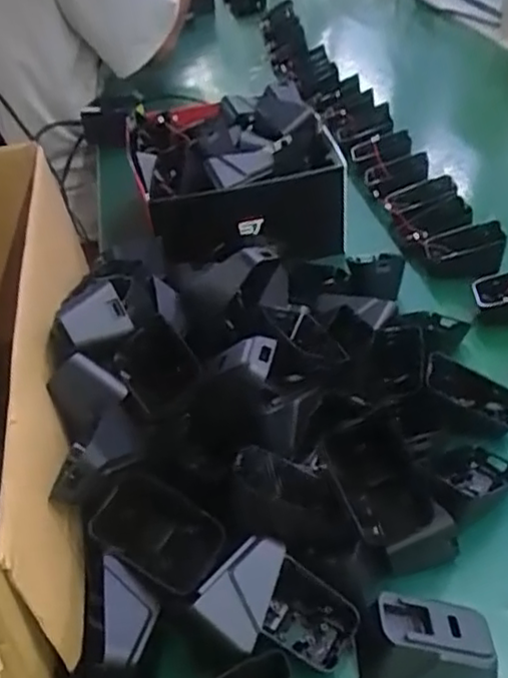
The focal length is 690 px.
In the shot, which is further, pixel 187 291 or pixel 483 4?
pixel 483 4

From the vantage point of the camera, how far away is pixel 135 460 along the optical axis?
14.69 inches

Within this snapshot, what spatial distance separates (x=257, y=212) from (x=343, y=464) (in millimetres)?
332

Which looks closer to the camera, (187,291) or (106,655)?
(106,655)

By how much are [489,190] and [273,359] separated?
998 mm

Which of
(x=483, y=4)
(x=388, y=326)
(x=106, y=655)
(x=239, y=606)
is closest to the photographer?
(x=106, y=655)

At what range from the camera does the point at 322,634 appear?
0.367 m

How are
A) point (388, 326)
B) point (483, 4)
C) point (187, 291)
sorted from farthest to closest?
point (483, 4)
point (388, 326)
point (187, 291)

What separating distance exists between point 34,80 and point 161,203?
0.613 meters

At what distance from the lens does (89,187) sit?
4.016 ft

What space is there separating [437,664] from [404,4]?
6.046 feet

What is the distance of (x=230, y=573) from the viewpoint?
0.343m

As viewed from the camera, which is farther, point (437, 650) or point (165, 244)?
point (165, 244)

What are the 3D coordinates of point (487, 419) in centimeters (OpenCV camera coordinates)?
(16.0, 5.6, 47.7)

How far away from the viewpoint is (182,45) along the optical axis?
1360 millimetres

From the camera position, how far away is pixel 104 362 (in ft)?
1.389

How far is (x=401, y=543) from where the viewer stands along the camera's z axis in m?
0.378

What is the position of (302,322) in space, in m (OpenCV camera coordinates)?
(0.032, -0.010, 0.475)

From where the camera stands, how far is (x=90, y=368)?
0.413m

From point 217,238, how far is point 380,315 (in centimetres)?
18.9

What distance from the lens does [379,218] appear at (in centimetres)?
77.9

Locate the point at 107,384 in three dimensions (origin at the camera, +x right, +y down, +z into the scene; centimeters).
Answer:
(-8.9, 2.8, 41.3)

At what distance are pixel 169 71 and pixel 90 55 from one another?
0.146m
